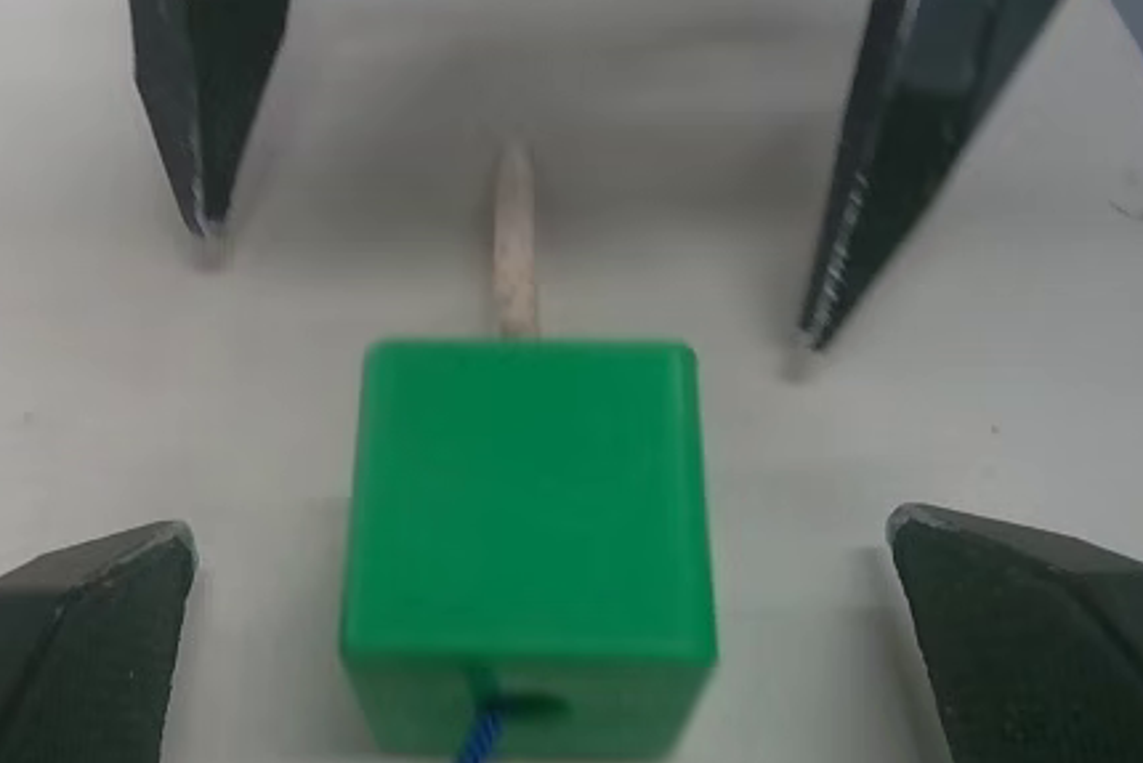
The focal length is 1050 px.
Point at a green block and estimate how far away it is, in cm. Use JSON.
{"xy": [530, 527], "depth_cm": 8.4}
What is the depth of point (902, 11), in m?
0.10
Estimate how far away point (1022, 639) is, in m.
0.08
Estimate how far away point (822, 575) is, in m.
0.11
